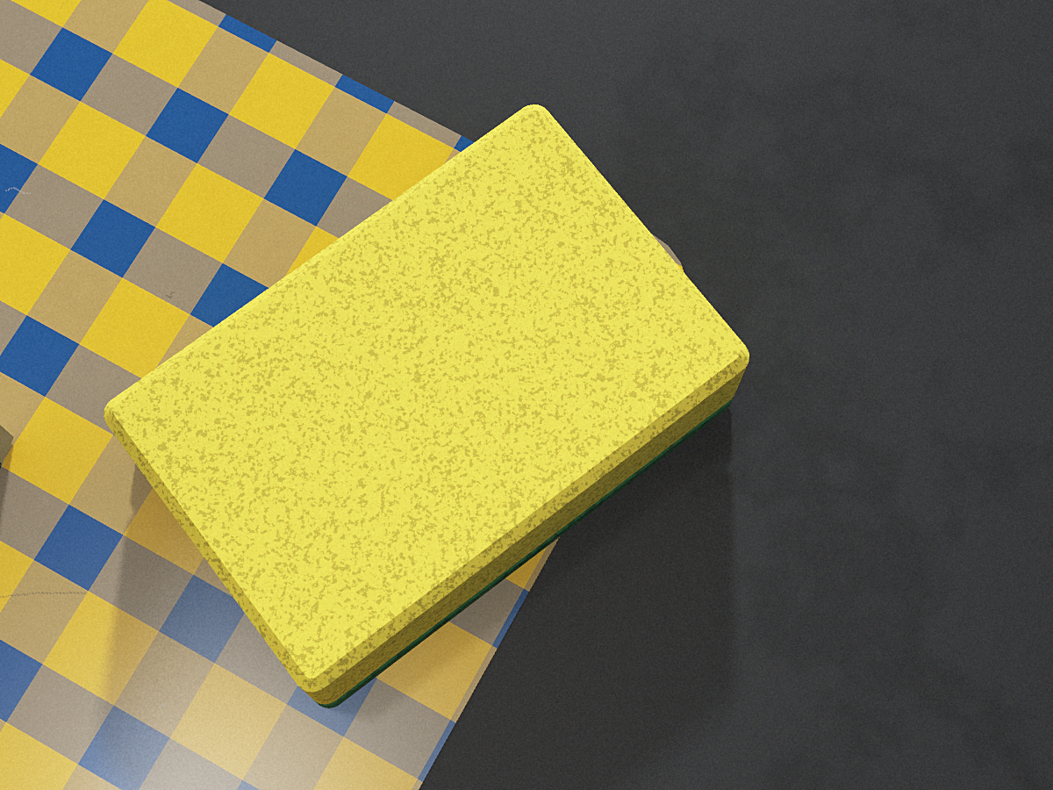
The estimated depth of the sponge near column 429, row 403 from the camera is thirty-one centimetres.
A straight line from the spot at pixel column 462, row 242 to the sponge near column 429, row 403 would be three centimetres long.
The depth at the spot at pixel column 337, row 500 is thirty-one centimetres.
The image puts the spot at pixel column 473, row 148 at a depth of thirty-two centimetres.
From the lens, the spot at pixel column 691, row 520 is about thirty-four centimetres away.
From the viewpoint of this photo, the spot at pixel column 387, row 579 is thirty centimetres away.
